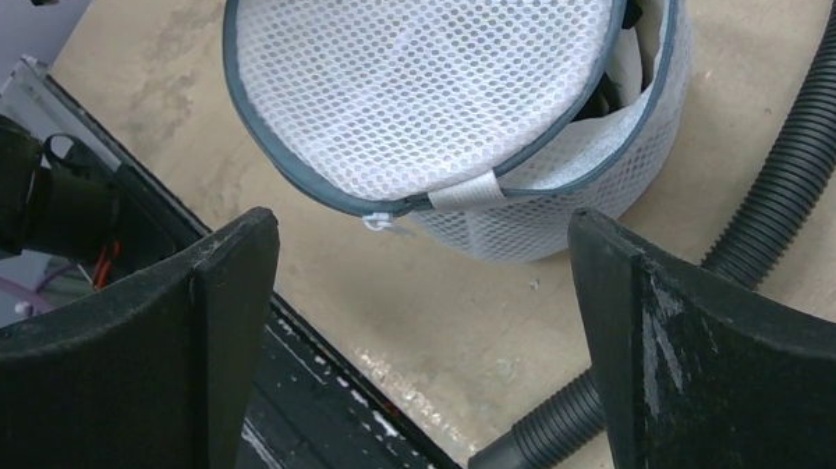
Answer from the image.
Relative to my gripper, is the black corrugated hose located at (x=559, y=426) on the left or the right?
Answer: right
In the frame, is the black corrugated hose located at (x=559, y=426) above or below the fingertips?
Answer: below
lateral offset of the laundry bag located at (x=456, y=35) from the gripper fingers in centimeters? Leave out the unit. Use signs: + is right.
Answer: +1.2
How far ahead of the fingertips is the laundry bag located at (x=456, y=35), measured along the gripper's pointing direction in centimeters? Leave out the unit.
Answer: 9.8
